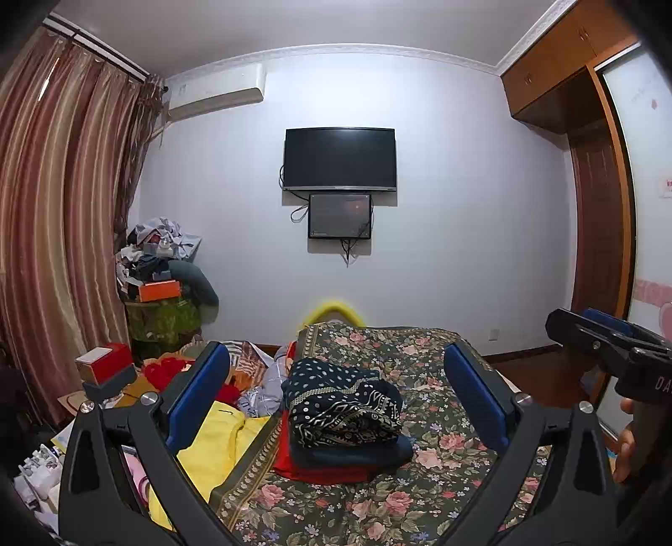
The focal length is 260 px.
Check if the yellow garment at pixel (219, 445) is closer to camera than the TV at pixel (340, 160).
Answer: yep
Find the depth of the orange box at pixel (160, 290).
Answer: 1.25 m
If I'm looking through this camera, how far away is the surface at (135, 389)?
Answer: 0.58 m
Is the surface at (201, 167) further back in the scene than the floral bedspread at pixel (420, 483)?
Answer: yep
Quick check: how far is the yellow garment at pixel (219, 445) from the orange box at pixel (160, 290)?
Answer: 1.19 m
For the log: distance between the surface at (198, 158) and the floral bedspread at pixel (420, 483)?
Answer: 2.15 m
